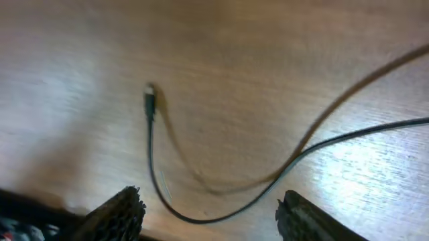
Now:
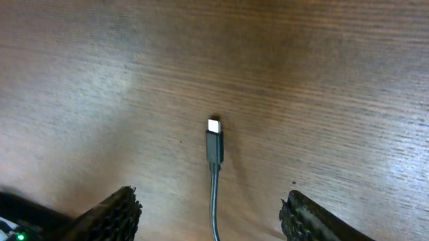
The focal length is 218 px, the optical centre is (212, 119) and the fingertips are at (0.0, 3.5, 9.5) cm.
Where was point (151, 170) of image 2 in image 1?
[108, 133]
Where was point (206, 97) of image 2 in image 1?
[145, 71]
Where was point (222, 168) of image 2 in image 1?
[154, 120]
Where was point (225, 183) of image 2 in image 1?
[158, 136]
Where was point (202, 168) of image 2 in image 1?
[143, 126]
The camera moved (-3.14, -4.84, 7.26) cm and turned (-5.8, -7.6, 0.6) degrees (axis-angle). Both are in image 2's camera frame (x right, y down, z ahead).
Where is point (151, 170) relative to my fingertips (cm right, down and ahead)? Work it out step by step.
In image 1: (108, 133)
Lens distortion: small
Corrected for the turn = (108, 133) rotated by (5.8, 7.6, -0.6) degrees = (142, 112)
Parallax in y = 112 - 170 = -58 px
Pixels from centre = 112 - 119 = -7 px
Depth = (focal length * move down - pixels from centre * move ahead) / parallax = (218 * (-4.84) - (-7) * 7.26) / (-58) = (-1055.12 - (-50.82)) / (-58) = -1004.3 / (-58) = 17.3 cm
Right of the camera = (x - centre x) * depth / focal length = (151 - 212) * 17.3 / 218 = -4.8 cm
Down from the camera = (y - centre y) * depth / focal length = (170 - 119) * 17.3 / 218 = 4.0 cm
From the fingertips = (right, down, depth) - fingertips = (-4.8, 4.0, 17.3) - (0.0, 3.5, 9.5) = (-4.8, 0.5, 7.8) cm
Between the fingers? no
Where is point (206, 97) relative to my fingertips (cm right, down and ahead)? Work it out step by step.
In image 1: (145, 71)
Lens distortion: small
Corrected for the turn = (145, 71) rotated by (5.8, 7.6, -0.6) degrees = (174, 50)
Parallax in y = 50 - 97 = -47 px
Pixels from centre = 50 - 119 = -69 px
Depth = (focal length * move down - pixels from centre * move ahead) / parallax = (218 * (-4.84) - (-69) * 7.26) / (-47) = (-1055.12 - (-500.94)) / (-47) = -554.18 / (-47) = 11.8 cm
Right of the camera = (x - centre x) * depth / focal length = (206 - 212) * 11.8 / 218 = -0.3 cm
Down from the camera = (y - centre y) * depth / focal length = (97 - 119) * 11.8 / 218 = -1.2 cm
From the fingertips = (right, down, depth) - fingertips = (-0.3, -1.2, 11.8) - (0.0, 3.5, 9.5) = (-0.3, -4.7, 2.3) cm
Between the fingers? no
